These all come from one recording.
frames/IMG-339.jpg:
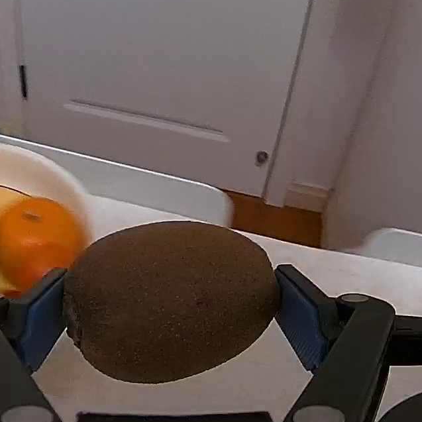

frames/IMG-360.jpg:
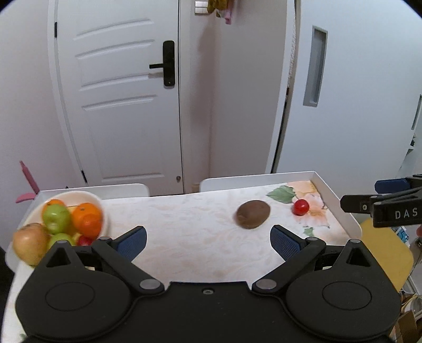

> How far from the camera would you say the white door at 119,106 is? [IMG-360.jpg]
1053 mm
